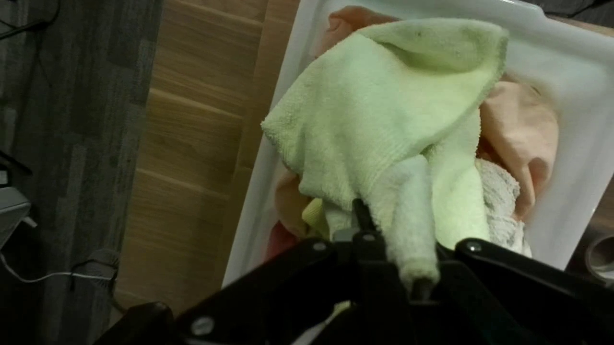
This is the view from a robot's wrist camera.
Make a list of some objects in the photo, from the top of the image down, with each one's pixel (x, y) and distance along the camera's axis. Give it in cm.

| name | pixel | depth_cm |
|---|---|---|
| white plastic bin | [573, 66] | 28.5 |
| peach cloth | [519, 134] | 29.3 |

